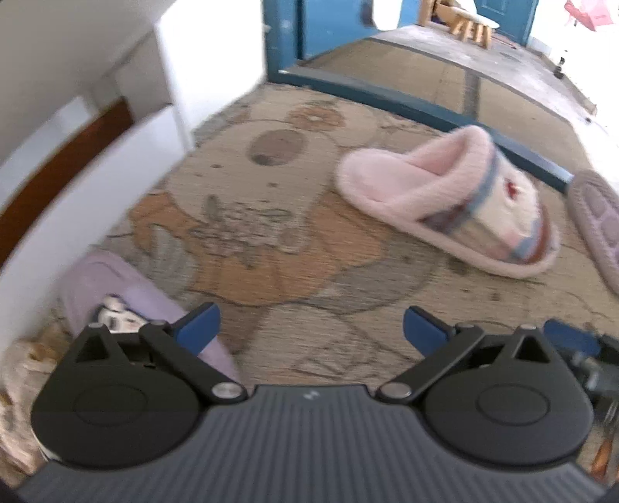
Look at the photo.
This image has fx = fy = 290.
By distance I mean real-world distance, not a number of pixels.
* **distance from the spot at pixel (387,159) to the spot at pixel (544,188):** 11.6 inches
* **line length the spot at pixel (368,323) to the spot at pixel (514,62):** 66.9 inches
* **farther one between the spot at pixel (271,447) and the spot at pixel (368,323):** the spot at pixel (368,323)
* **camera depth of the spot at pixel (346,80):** 18.4 inches
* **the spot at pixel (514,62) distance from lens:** 41.5 inches
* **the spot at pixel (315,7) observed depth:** 18.3 inches
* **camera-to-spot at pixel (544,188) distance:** 13.9 inches
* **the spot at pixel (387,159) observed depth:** 12.4 inches
